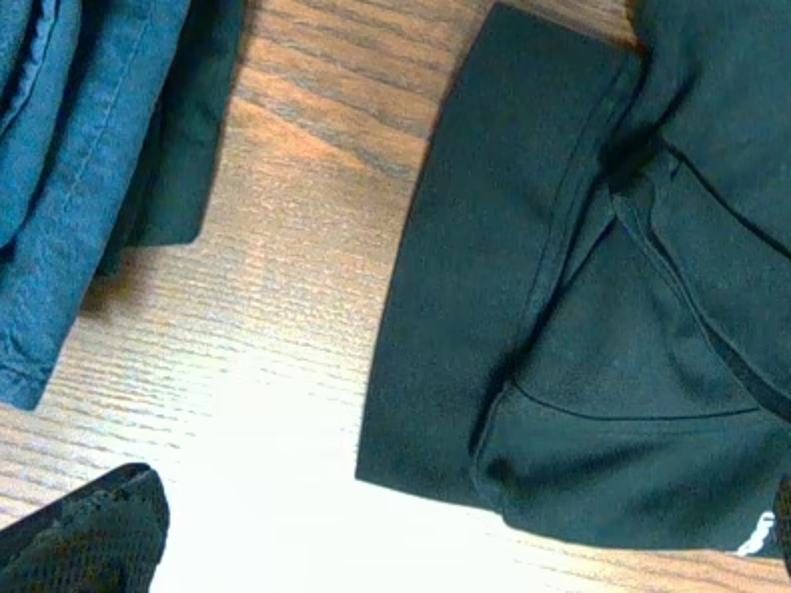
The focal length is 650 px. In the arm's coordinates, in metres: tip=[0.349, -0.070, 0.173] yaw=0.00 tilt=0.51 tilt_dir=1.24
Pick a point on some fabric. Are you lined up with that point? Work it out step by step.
Fabric: pixel (755, 261)
Spot straight below the gripper: (396, 355)
Offset right in the picture ≈ 0.165 m
Offset up in the picture ≈ 0.042 m
Picture right, in the arm's axes = (cos(yaw), sin(yaw)) = (cos(0.00), sin(0.00)) = (1.000, 0.000)
Picture up, in the arm's axes = (-sin(yaw), cos(yaw)) = (0.000, 1.000)
Move = offset right × picture right + offset up × picture up = 0.165 × (1.000, 0.000) + 0.042 × (0.000, 1.000) = (0.165, 0.042) m
Target = tip + move = (0.349, -0.070) + (0.165, 0.042) = (0.514, -0.028) m
Distance to move = √(0.165² + 0.042²) = 0.170 m
Lined up (within 0.02 m)? 0.170 ≥ 0.02, so no
